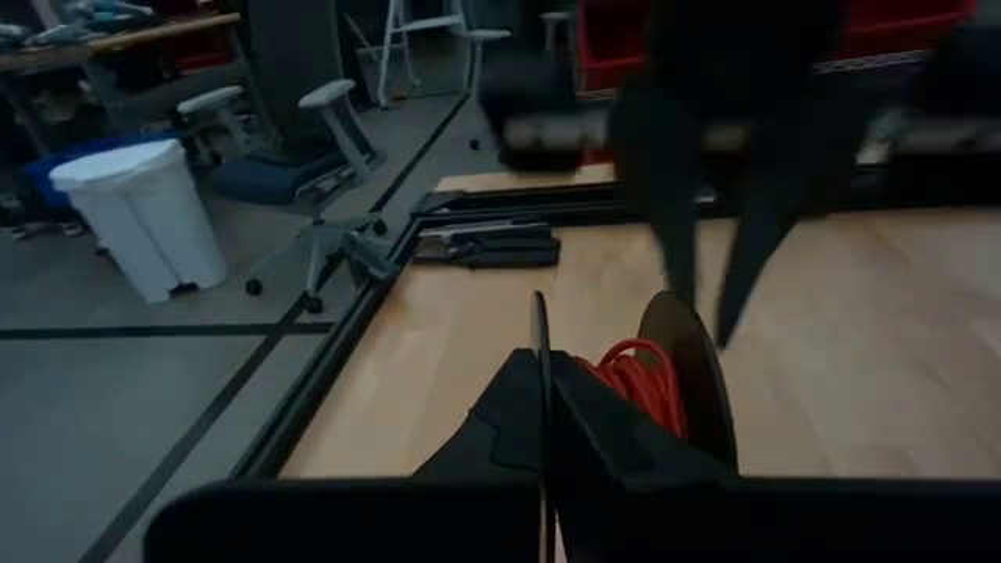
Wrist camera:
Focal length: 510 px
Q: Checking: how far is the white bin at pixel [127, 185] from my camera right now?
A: I'd say 1.91 m.
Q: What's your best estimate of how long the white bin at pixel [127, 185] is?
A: It measures roughly 0.64 m.
